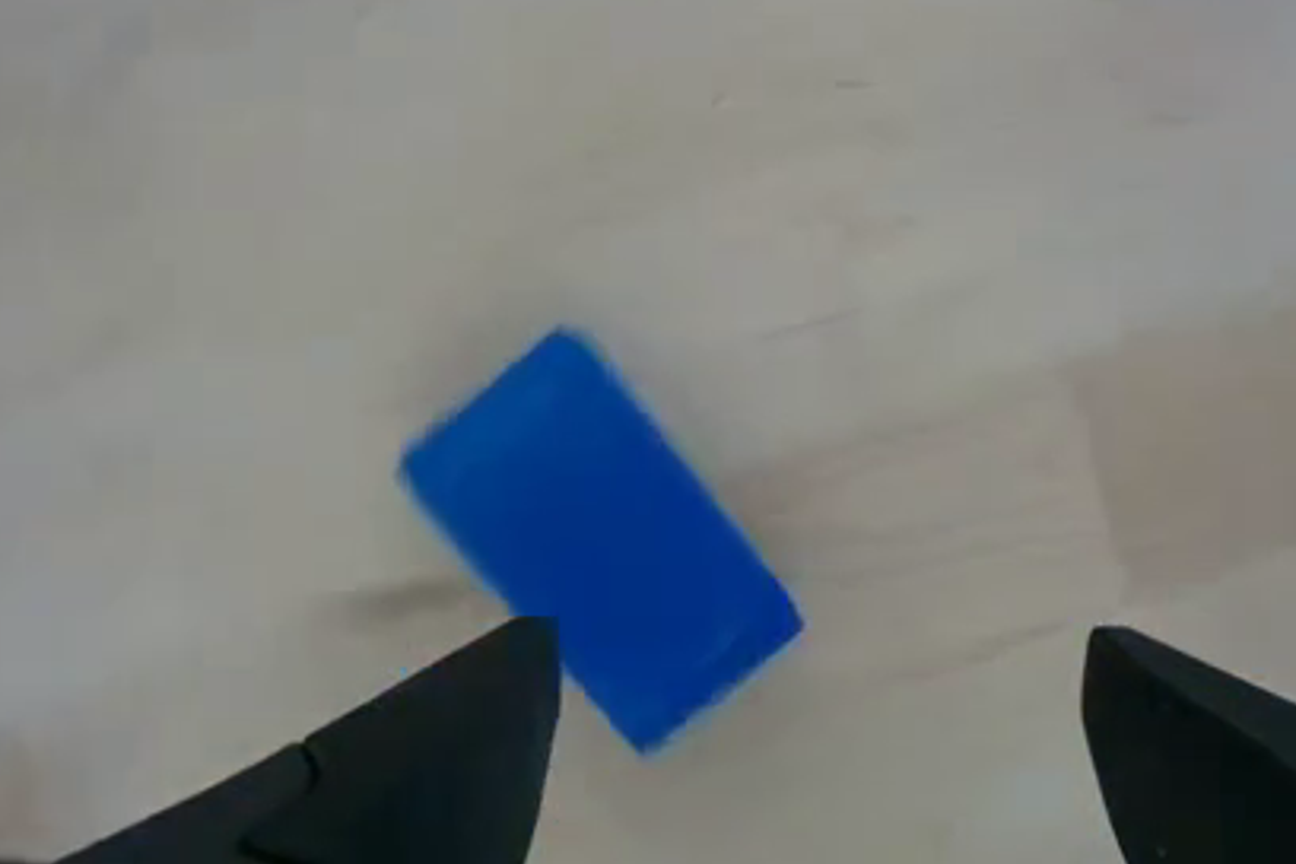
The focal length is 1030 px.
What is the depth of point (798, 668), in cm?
18.6
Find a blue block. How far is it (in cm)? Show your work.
Pixel: (601, 535)
Opposite edges: (480, 392), (724, 693)
Apparent size = √((724 − 480)² + (693 − 392)²) = 387 px
Real size ≈ 6.3 cm
Distance = focal length × real size ÷ apparent size = 1030 × 6.3 ÷ 387 = 16.8 cm
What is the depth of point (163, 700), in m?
0.174
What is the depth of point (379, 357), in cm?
17.4
